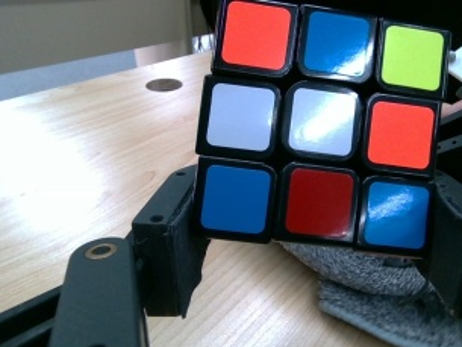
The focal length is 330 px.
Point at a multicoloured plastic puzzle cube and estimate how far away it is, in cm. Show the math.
Location: (323, 94)
Opposite edges: (200, 115), (435, 138)
Apparent size = sqrt((435 - 200)^2 + (138 - 115)^2) = 236 px
Physical size ≈ 6.3 cm
Depth = focal length * physical size / apparent size = 330 * 6.3 / 236 = 8.8 cm
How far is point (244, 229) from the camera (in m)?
0.084
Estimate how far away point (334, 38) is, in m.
0.087
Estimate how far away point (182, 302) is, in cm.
7.9
